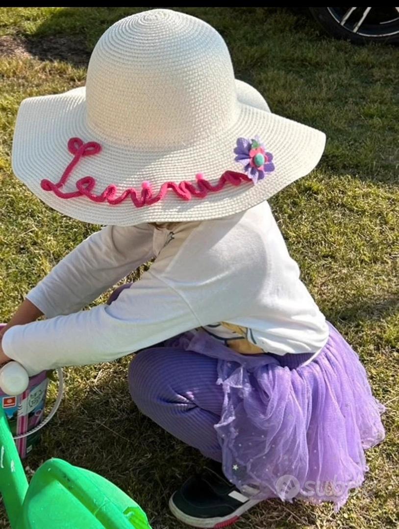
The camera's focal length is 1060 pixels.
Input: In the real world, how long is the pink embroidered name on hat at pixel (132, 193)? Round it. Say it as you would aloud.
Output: Twenty-five centimetres.
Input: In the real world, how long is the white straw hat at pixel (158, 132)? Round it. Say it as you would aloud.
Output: Thirty-seven centimetres.
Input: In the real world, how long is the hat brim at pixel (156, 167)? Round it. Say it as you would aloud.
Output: Thirty-seven centimetres.
